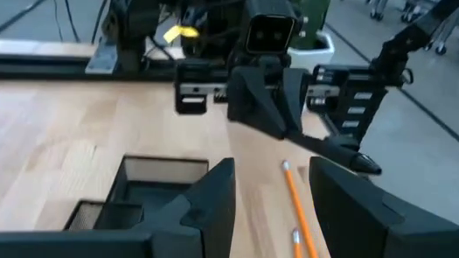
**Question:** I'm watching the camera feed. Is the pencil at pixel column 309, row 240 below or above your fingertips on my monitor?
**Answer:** The pencil at pixel column 309, row 240 appears below the fingertips in the picture.

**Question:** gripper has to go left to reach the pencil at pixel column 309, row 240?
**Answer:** no

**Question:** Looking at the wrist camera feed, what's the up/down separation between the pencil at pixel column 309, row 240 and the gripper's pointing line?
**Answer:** In end-effector coordinates, the vertical delta from the gripper's pointing axis to the pencil at pixel column 309, row 240 is 7.6 inches down.

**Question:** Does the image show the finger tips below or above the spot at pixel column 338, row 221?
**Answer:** The finger tips appear above the spot at pixel column 338, row 221 in the image.

